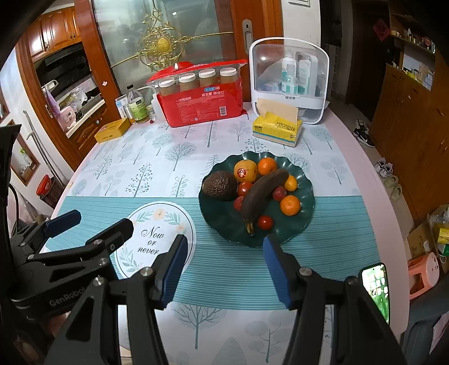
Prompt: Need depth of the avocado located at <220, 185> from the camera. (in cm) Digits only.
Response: 32.2

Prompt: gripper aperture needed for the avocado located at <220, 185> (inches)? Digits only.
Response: 2.7

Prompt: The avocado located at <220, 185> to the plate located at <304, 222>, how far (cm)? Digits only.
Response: 17.1

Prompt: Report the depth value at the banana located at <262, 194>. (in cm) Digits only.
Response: 30.3

